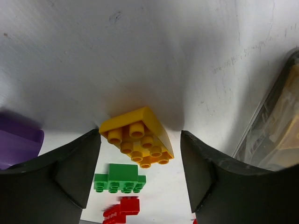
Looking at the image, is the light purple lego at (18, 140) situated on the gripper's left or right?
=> Left
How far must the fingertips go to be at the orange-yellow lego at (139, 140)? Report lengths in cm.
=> 2.2 cm
